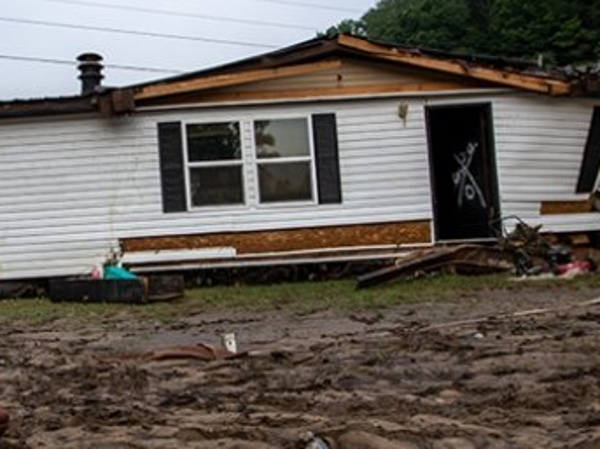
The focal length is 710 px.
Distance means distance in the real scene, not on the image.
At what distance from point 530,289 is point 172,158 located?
5700mm

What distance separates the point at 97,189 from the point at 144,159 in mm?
947

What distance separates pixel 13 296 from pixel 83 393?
8.19 m

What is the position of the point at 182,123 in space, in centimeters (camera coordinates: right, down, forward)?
(-200, -172, 1188)

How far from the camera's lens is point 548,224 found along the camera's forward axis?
1324cm

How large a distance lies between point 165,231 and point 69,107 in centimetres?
264

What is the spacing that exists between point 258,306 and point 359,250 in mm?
3833

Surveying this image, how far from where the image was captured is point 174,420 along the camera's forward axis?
3199mm

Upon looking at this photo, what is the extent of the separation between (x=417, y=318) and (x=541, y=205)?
274 inches

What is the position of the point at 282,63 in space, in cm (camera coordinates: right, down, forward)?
(-36, -266, 1203)

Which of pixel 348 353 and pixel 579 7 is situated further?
pixel 579 7

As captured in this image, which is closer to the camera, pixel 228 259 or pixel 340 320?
pixel 340 320

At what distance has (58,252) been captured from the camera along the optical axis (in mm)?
11426

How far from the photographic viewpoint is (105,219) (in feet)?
38.0

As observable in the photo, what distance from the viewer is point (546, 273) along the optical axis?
36.5 ft

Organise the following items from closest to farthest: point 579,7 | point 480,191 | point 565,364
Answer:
point 565,364 → point 480,191 → point 579,7

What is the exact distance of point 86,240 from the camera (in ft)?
37.8

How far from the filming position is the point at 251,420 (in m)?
3.16

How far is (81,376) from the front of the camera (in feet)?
14.5

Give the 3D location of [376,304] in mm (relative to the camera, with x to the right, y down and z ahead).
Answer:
(799, 912, 8467)

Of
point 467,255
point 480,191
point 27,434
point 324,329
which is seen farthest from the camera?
point 480,191

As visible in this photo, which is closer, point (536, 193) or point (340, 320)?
point (340, 320)

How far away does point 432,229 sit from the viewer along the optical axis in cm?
1265
